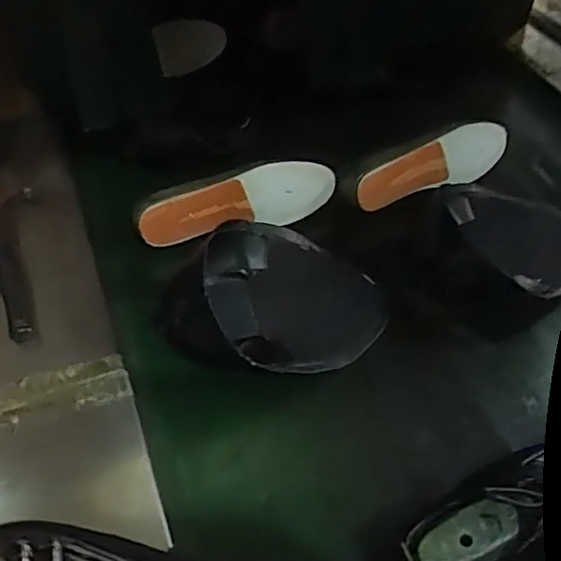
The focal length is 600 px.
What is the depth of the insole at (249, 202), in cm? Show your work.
Opposite edges: (135, 218), (336, 182)
Physical span ~ 25.3 cm
Span in the image = sqrt((336 - 135)**2 + (218 - 182)**2) = 204 px
Depth = focal length * physical span / span in the image = 600 * 25.3 / 204 = 74.4 cm
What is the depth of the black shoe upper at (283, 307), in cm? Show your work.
Opposite edges: (205, 297), (382, 297)
Physical span ~ 19.5 cm
Span in the image = 382 - 205 = 177 px
Depth = focal length * physical span / span in the image = 600 * 19.5 / 177 = 66.1 cm
